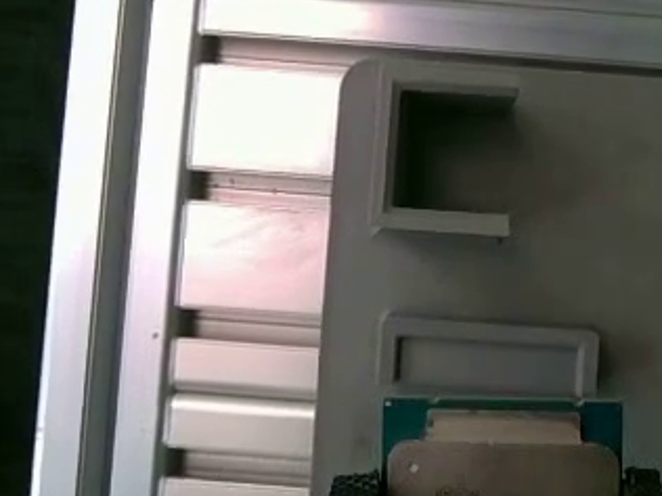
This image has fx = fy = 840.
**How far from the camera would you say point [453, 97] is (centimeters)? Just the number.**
20.4

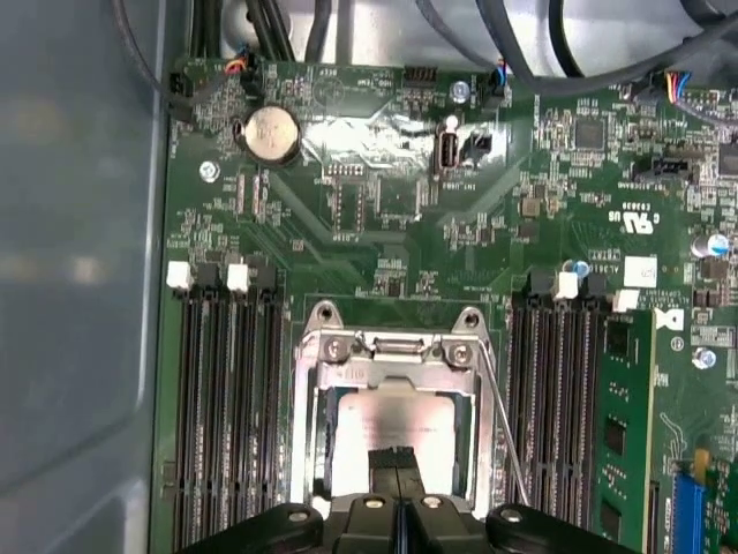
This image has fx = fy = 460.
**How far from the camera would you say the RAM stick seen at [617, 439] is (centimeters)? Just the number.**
15.7

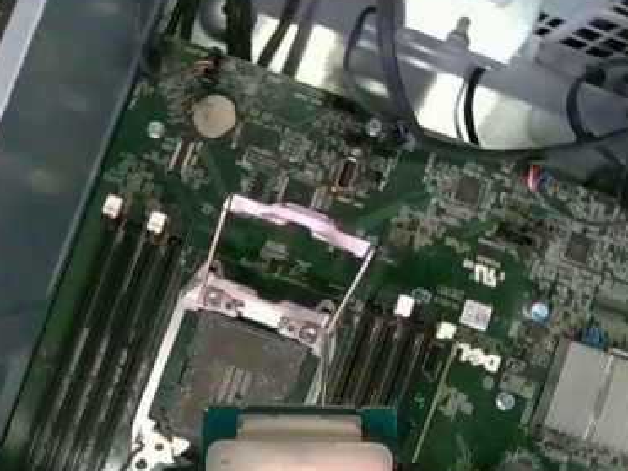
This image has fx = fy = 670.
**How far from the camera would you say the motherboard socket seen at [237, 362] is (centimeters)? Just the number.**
30.3

